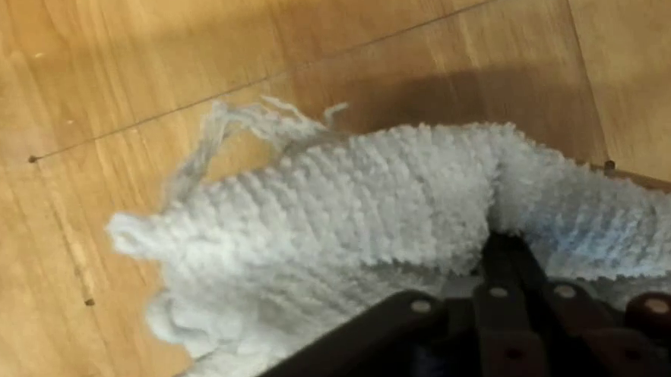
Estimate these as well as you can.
The offset in depth of the surface at (x=368, y=179) relative to the surface at (x=384, y=323) is 43 millimetres.
The surface at (x=435, y=218) has a depth from the camera of 153 millimetres.
Going straight from the surface at (x=228, y=215) to the surface at (x=368, y=179) covers 39 millimetres.
